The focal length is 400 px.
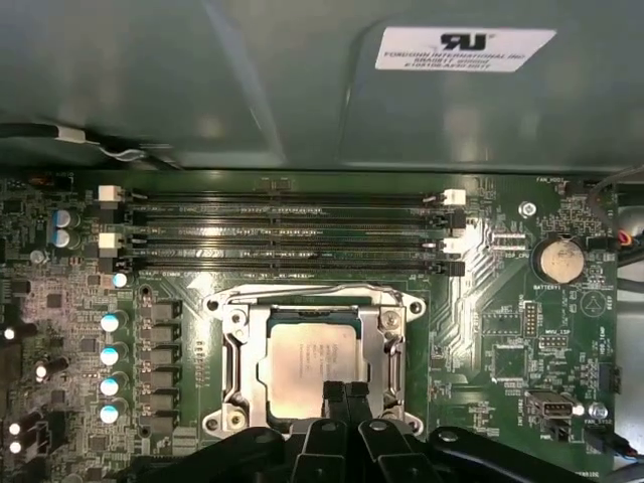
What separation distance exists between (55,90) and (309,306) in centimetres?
12.1

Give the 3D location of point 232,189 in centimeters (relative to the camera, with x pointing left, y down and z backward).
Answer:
(4.0, -2.6, -18.5)

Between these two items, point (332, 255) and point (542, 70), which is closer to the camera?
point (542, 70)

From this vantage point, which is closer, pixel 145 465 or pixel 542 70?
pixel 542 70

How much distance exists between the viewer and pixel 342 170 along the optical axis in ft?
0.609

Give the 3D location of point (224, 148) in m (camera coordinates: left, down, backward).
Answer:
(0.040, -0.041, -0.167)

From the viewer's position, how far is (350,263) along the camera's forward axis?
0.184m

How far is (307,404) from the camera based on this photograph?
177mm

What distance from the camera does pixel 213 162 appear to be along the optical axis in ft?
0.600

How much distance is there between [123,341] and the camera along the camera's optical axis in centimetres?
18.5

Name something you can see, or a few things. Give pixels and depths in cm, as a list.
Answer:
- cpu cover [258,340]: 17.9 cm
- round coin battery [558,260]: 18.0 cm
- green motherboard [503,333]: 18.6 cm

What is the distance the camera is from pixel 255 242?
18.4cm

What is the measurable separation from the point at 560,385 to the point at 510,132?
12.9cm

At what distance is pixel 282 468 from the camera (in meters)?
0.104

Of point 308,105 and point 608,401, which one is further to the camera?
point 608,401

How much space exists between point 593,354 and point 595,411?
1.02 inches

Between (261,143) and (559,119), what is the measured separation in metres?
0.100

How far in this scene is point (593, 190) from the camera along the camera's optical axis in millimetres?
167
